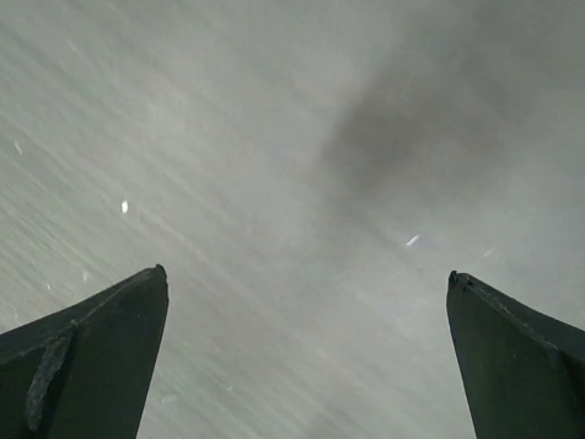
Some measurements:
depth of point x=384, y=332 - 11 inches
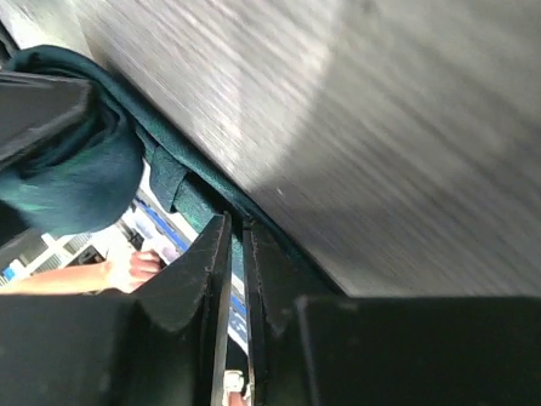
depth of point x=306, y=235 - 5 inches
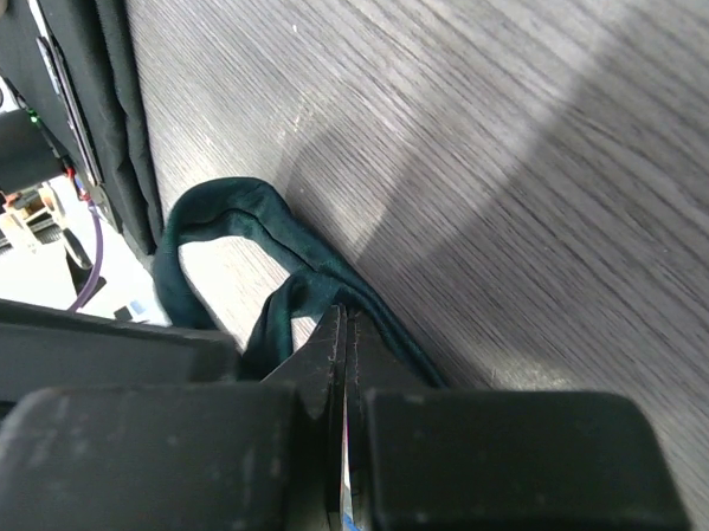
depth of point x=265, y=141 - 6 inches
